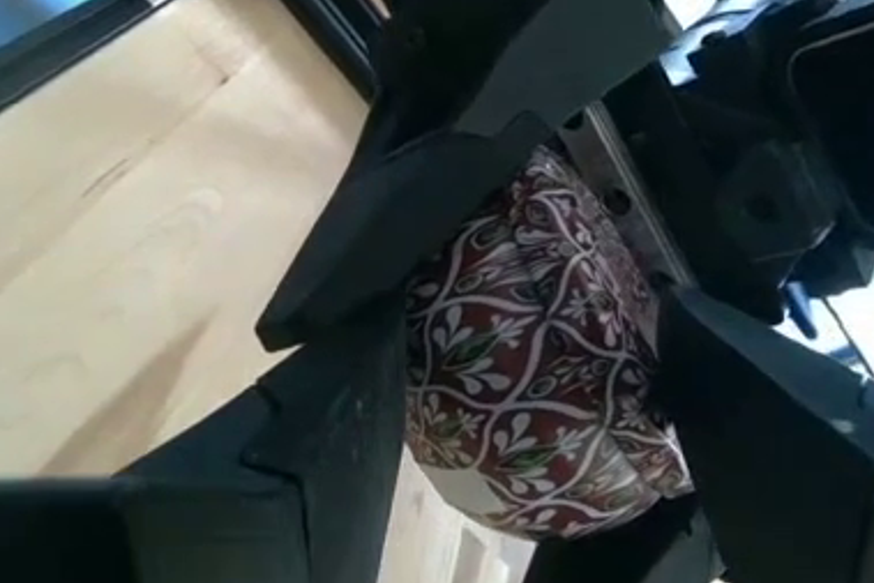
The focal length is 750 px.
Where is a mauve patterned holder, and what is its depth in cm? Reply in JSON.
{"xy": [545, 452], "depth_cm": 9.4}
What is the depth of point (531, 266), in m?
0.10
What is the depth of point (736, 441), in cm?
8.1
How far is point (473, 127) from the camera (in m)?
0.11
